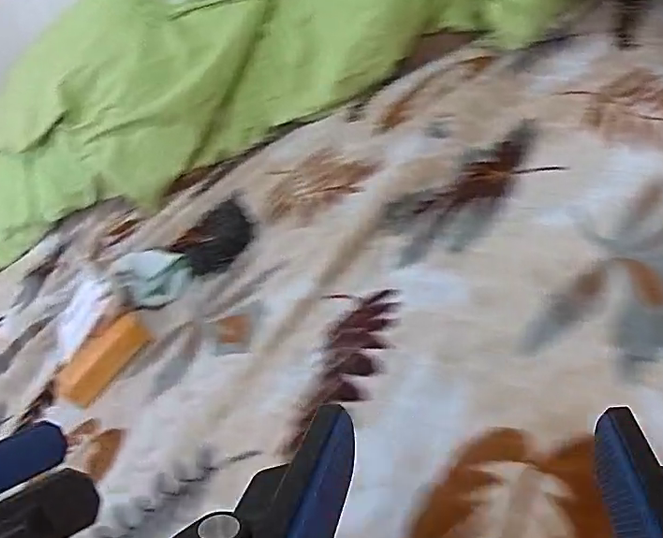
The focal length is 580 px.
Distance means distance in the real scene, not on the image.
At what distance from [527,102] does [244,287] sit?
1.029 feet

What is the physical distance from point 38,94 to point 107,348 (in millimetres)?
531

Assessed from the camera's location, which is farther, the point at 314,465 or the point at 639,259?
the point at 639,259

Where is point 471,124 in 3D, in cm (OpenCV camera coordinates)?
(12.8, -13.6, 51.7)

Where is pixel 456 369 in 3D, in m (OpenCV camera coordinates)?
(0.068, 0.056, 0.311)

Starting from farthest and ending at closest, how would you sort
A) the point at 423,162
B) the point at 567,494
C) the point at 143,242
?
1. the point at 143,242
2. the point at 423,162
3. the point at 567,494

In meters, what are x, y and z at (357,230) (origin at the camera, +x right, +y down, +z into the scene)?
(0.021, -0.031, 0.470)

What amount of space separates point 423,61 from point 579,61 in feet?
0.866

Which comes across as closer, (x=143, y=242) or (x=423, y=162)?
(x=423, y=162)

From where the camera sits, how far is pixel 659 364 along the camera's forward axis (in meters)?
0.246

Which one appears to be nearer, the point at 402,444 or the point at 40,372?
the point at 402,444

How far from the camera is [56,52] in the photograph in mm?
822

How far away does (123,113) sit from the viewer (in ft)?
2.493

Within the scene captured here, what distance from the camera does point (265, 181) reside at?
2.182 feet

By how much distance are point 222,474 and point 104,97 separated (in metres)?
0.623

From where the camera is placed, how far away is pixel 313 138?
702 millimetres

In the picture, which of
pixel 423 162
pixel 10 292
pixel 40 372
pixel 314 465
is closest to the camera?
pixel 314 465

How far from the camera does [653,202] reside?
1.087 ft

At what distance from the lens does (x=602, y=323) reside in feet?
0.927

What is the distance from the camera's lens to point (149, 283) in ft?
1.834

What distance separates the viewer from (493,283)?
13.81 inches

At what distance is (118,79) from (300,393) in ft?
1.972

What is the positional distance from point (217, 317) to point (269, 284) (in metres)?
0.054
